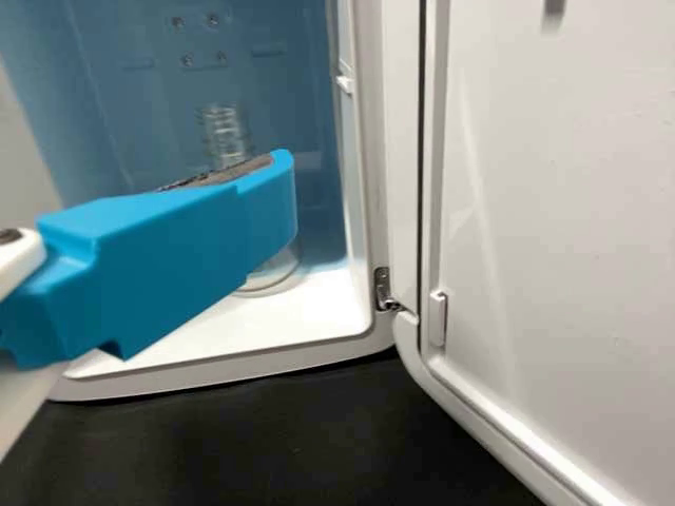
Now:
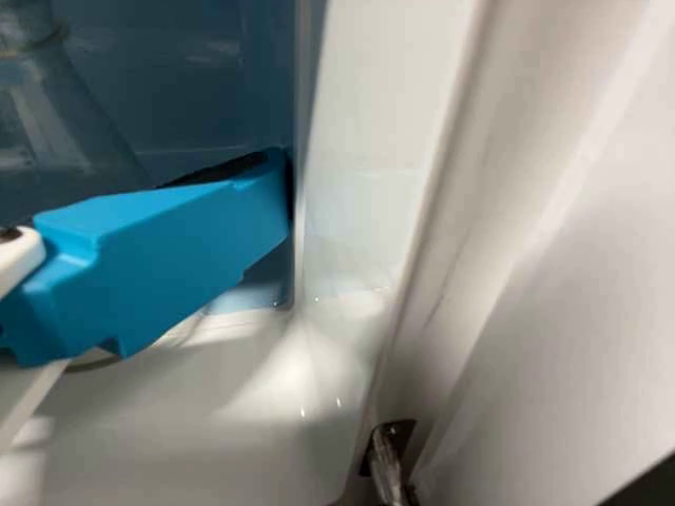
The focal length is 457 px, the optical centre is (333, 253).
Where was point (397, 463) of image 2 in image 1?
[384, 288]
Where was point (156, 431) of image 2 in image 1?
[285, 313]
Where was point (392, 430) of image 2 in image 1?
[380, 272]
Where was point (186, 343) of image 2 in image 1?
[296, 284]
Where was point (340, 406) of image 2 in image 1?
[362, 275]
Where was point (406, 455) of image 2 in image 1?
[387, 285]
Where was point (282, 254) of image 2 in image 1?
[341, 243]
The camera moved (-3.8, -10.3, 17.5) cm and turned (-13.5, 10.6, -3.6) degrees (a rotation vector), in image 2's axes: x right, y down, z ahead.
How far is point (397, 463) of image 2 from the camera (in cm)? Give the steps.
Same point in image 1: (384, 288)
Lens distortion: small
Without the rotation = (384, 288) rotated by (13.5, -10.6, 3.6) degrees = (300, 180)
Shift in y = 180 - 463 = -283 px
Pixels from centre = 180 - 253 = -73 px
Depth = (focal length · move down - pixels from centre · move ahead) / shift = (457 · (-10.3) - (-73) · 17.5) / (-283) = (-4707.1 - (-1277.5)) / (-283) = -3429.6 / (-283) = 12.1 cm
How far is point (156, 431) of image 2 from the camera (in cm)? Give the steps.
Same point in image 1: (285, 313)
Lens distortion: small
Without the rotation = (285, 313) rotated by (13.5, -10.6, 3.6) degrees = (196, 199)
Shift in y = 199 - 431 = -232 px
Pixels from centre = 199 - 253 = -54 px
Depth = (focal length · move down - pixels from centre · move ahead) / shift = (457 · (-10.3) - (-54) · 17.5) / (-232) = (-4707.1 - (-945)) / (-232) = -3762.1 / (-232) = 16.2 cm
